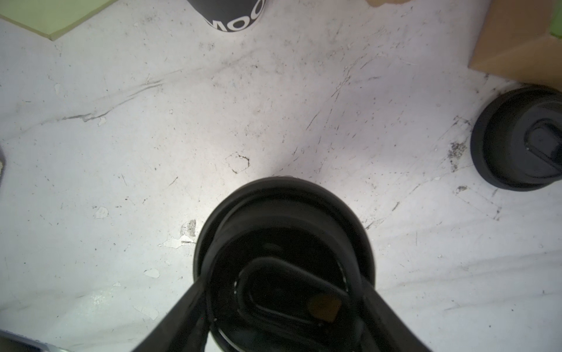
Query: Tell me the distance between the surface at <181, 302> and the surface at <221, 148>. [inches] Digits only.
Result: 5.8
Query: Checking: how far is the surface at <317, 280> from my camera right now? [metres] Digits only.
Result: 0.077
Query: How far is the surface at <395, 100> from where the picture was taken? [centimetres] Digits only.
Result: 19.0
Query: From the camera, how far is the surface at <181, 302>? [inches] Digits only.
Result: 2.9
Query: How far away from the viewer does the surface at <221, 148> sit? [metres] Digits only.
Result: 0.204
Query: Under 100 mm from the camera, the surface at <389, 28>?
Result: no
